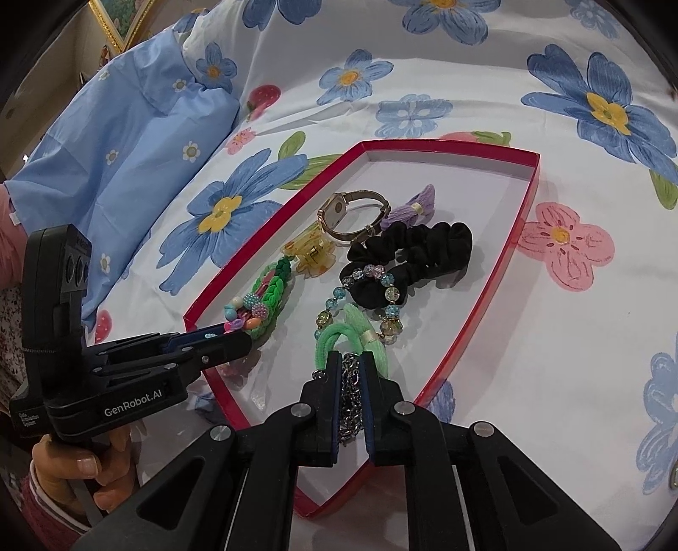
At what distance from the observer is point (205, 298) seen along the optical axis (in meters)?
0.23

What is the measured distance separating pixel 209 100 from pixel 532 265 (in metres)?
0.72

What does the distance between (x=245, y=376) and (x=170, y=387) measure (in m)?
0.08

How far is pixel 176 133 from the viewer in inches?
16.86

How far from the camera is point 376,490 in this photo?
10.0cm

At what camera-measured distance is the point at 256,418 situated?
0.15 m

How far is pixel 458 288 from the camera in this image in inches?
5.92

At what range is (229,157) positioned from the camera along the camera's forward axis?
0.45 m

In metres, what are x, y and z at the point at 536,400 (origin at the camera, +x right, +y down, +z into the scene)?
(0.096, 0.055, 0.096)

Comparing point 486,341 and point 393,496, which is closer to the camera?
point 393,496

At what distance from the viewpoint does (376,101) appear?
31.5 cm

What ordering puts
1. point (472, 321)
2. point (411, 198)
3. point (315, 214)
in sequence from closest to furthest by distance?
point (472, 321) < point (411, 198) < point (315, 214)

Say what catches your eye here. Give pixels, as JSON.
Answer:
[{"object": "mint hair tie", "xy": [339, 339]}, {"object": "steel chain", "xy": [350, 403]}, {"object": "blue pillow", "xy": [127, 148]}]

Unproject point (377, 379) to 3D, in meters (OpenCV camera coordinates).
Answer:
(0.013, 0.035, 0.099)

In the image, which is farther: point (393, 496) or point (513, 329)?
point (513, 329)

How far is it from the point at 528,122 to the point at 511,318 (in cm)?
24.7

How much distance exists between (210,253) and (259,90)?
0.44 m

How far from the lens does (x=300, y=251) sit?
8.03 inches
